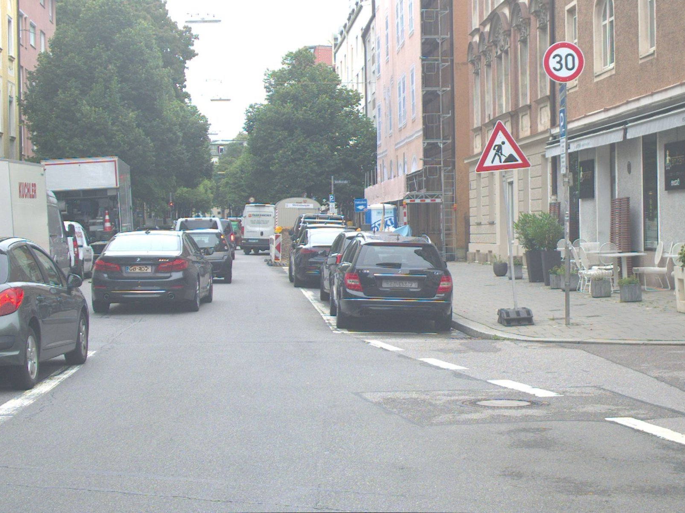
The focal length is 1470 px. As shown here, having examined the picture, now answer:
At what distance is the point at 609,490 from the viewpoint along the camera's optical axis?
28.2 ft

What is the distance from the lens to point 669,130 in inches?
1114

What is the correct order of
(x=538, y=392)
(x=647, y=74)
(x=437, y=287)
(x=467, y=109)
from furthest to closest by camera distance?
(x=467, y=109) → (x=647, y=74) → (x=437, y=287) → (x=538, y=392)

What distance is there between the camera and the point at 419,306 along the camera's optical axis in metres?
22.0

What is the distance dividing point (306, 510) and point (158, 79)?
60735mm

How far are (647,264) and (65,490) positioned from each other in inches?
941

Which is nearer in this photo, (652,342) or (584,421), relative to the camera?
(584,421)

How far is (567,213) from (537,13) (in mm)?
6778

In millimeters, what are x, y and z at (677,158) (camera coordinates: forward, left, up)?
(28793, -6567, 1913)

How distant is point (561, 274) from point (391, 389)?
19.2m

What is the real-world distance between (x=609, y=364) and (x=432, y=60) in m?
42.6

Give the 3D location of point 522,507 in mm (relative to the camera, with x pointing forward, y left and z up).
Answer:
(8094, -989, -1378)

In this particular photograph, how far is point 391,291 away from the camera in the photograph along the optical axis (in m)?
21.6

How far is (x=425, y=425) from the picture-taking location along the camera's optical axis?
11.4m

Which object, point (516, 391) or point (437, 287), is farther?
point (437, 287)

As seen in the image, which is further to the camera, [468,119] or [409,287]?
[468,119]

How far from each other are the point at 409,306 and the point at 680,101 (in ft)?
30.8

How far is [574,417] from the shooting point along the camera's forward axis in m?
11.6

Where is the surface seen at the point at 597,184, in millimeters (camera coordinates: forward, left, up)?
(35472, -6170, 1719)

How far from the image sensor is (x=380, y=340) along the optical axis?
19.8m

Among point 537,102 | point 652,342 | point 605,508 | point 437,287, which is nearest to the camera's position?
point 605,508

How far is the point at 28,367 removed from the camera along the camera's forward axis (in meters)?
13.5

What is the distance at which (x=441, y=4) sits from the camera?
2439 inches
